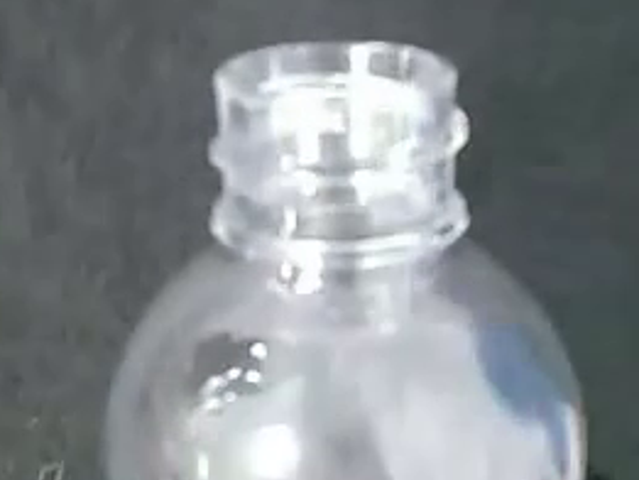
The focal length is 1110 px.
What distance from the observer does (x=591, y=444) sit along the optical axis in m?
0.18

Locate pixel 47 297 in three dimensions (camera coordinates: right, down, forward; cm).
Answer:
(-4.1, 0.9, 17.2)

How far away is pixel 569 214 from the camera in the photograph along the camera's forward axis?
0.17m

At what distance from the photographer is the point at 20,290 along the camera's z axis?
17.1cm

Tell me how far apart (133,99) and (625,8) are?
0.07 metres

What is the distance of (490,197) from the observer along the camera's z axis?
16.9 cm

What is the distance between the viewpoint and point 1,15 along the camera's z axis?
0.16 metres

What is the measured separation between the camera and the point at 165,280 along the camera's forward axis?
17.1cm

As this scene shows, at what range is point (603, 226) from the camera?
170 mm

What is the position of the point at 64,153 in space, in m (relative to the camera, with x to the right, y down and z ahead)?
(-0.037, -0.012, 0.167)

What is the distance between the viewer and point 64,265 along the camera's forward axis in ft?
0.56

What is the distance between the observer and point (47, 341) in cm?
17.3

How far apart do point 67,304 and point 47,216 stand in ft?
0.04

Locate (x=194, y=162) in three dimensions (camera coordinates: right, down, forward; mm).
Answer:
(-18, -11, 168)
